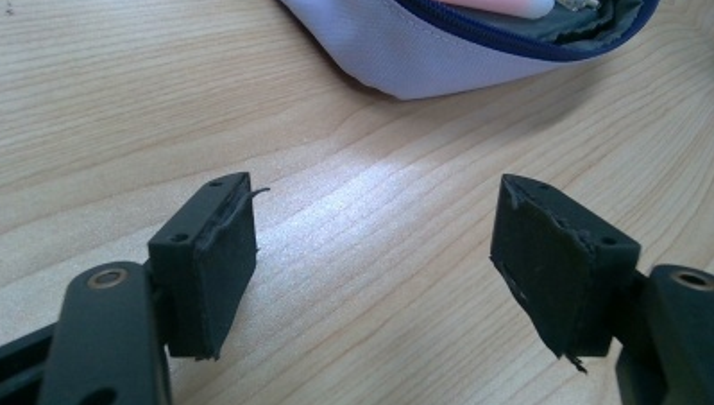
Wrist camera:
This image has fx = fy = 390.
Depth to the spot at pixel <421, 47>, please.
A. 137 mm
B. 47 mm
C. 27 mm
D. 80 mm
A. 137 mm

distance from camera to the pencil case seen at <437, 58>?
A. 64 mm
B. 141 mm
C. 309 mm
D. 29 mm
B. 141 mm

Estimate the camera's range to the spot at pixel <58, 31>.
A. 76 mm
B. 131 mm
B. 131 mm

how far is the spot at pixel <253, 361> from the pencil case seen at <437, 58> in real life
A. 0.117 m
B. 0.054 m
A. 0.117 m

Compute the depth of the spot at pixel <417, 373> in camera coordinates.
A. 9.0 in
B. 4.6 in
B. 4.6 in

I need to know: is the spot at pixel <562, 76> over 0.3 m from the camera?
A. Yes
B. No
B. No

